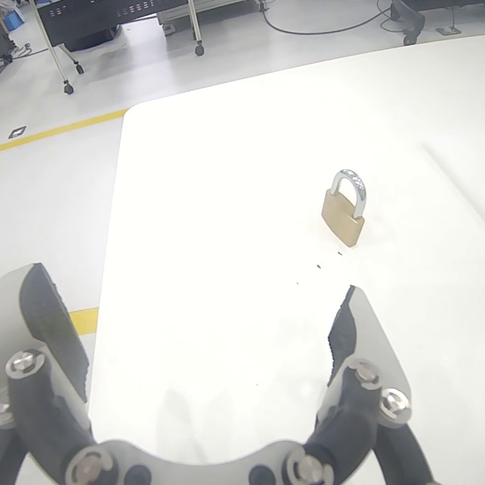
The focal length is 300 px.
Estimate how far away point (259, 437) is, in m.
0.206
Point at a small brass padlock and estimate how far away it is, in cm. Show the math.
Pixel: (344, 210)
Endpoints: (324, 202), (363, 211)
Apparent size = √((363 − 324)² + (211 − 202)²) = 40 px
Actual size ≈ 3.5 cm
Distance from the camera = focal length × actual size ÷ apparent size = 300 × 3.5 ÷ 40 = 26.2 cm
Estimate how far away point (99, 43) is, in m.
3.029
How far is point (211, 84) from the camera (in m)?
1.953
